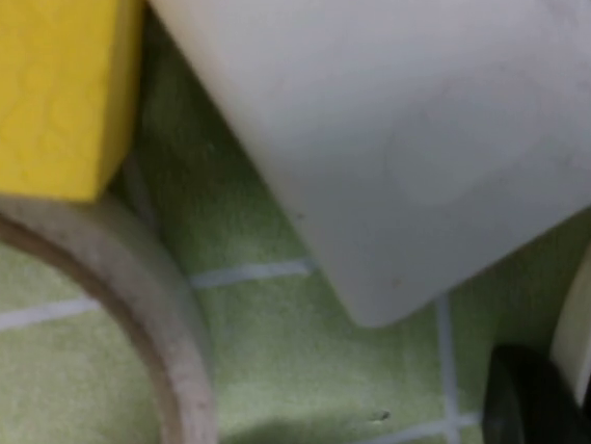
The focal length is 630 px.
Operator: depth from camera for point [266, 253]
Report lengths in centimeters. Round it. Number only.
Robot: 10
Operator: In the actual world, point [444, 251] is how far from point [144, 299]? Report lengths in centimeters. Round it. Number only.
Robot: 4
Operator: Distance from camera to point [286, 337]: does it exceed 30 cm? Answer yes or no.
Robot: no
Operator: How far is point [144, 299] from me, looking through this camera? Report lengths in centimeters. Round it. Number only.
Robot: 9
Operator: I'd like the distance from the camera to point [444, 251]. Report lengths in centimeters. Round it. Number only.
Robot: 8
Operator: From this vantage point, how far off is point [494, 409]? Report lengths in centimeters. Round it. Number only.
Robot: 11
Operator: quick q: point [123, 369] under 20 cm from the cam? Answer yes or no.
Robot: yes
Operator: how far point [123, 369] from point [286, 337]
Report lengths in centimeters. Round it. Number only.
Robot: 3
